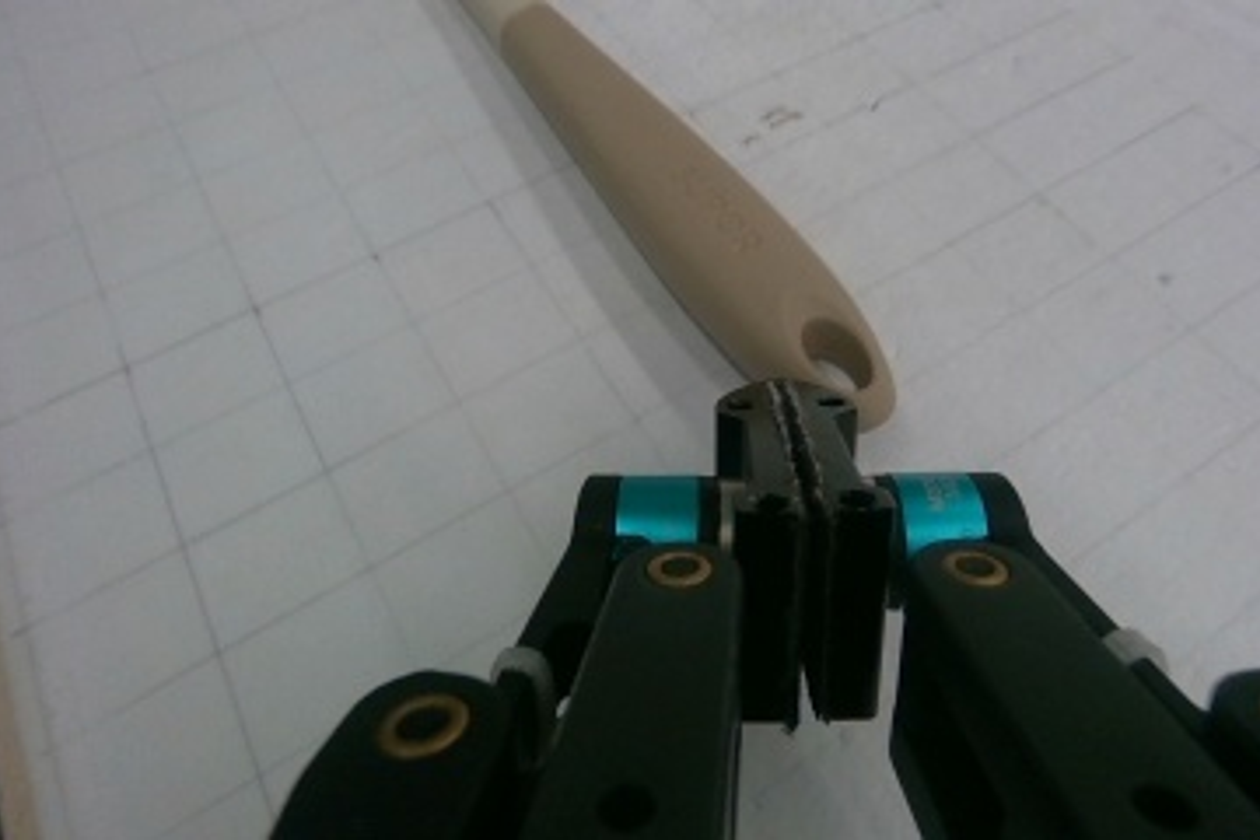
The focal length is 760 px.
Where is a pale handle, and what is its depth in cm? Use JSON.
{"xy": [743, 271], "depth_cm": 11.4}
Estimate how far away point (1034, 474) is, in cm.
12.4
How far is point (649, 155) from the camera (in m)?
0.143
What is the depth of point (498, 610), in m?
0.114
